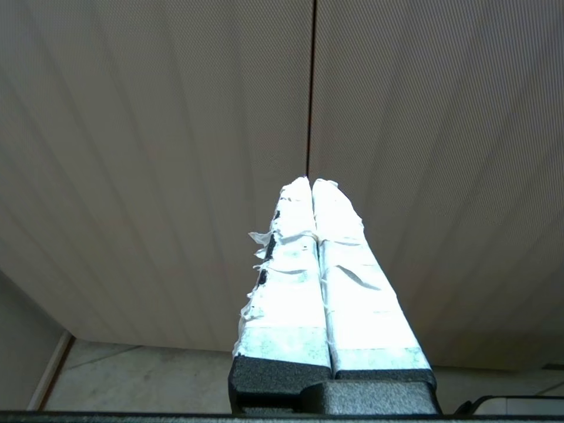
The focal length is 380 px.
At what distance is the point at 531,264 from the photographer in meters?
0.423

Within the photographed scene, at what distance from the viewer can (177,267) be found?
483mm

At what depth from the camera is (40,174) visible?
37.3 centimetres

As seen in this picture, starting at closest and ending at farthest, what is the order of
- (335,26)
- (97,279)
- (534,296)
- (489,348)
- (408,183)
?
(335,26) < (408,183) < (534,296) < (97,279) < (489,348)

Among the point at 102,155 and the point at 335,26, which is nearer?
the point at 335,26

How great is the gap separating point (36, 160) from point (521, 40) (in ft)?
1.328

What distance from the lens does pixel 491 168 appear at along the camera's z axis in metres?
0.320

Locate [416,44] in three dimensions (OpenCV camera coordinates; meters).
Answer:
(0.086, -0.107, 0.246)

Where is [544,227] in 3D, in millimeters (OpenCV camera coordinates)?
(257, 15, 373)

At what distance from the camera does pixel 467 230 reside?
0.384 metres

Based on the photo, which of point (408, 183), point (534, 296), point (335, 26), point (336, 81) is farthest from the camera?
point (534, 296)

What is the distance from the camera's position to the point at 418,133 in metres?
0.299

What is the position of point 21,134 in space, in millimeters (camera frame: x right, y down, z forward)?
(-230, -68, 334)

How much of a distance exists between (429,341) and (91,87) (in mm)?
576

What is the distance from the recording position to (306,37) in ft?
0.812

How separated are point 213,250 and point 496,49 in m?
0.332

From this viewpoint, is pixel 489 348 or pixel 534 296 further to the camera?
pixel 489 348

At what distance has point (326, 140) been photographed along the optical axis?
310 millimetres

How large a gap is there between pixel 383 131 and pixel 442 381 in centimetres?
61.4

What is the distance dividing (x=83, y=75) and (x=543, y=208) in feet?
1.336

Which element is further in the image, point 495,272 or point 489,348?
point 489,348

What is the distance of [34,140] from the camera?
339 mm

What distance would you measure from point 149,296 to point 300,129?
0.378 m
